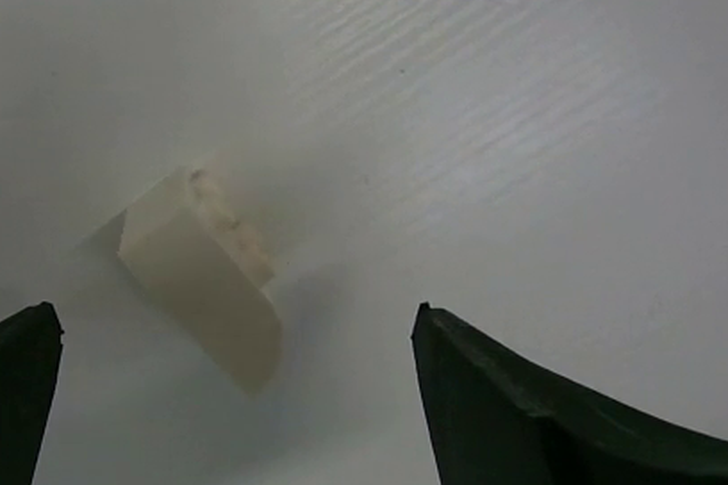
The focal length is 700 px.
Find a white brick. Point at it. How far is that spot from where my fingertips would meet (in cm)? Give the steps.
Where the fingertips would meet: at (233, 321), depth: about 14.9 cm
White brick: at (202, 273), depth: about 15.3 cm
Ahead = object depth - fingertip depth = 15.3 - 14.9 = 0.4 cm
Right of the fingertips: about -0.7 cm
Down from the fingertips: about -1.0 cm
Distance = sqrt(ahead^2 + right^2 + down^2) = sqrt(0.4^2 + (-0.7)^2 + (-1.0)^2) = 1.3 cm
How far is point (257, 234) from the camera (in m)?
0.18
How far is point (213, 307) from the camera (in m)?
0.16
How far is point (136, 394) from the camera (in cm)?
19.7
